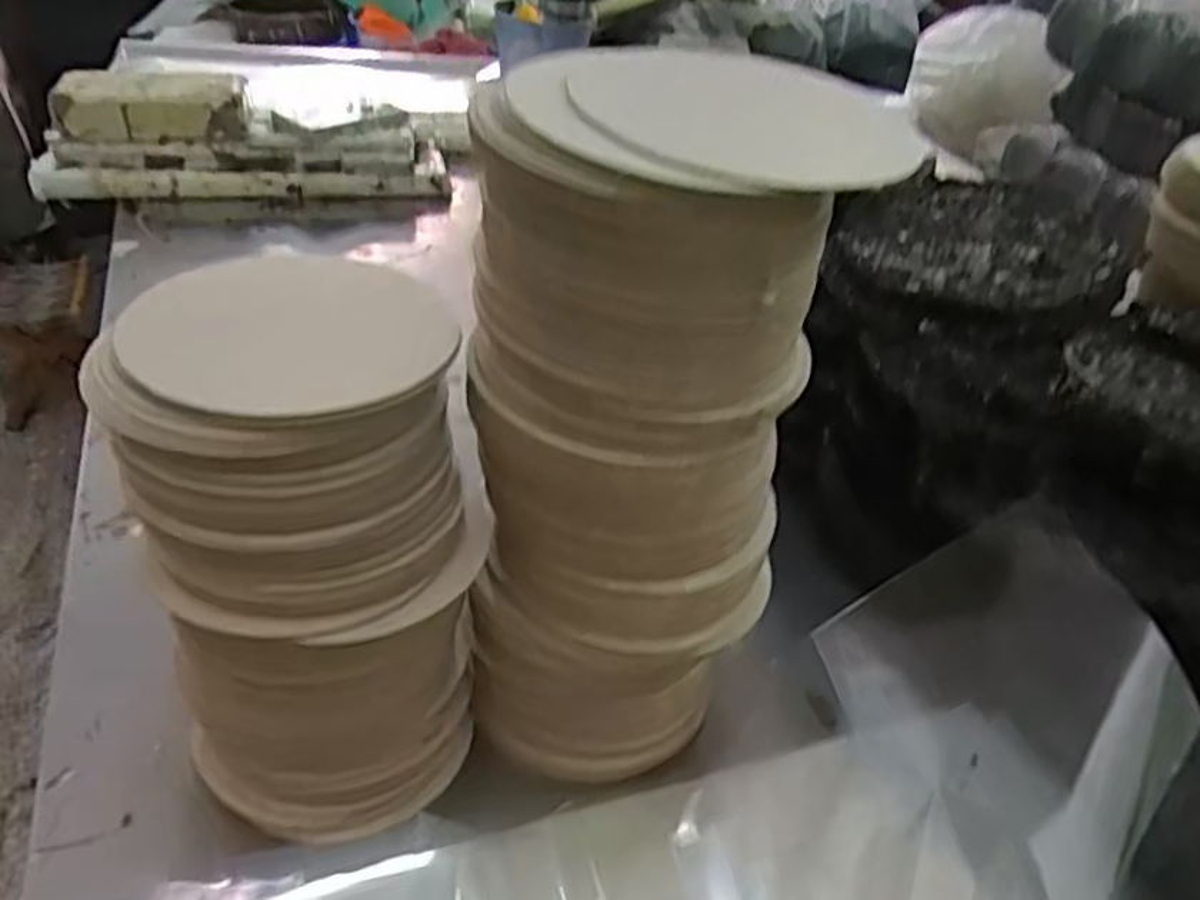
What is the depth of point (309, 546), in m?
0.39
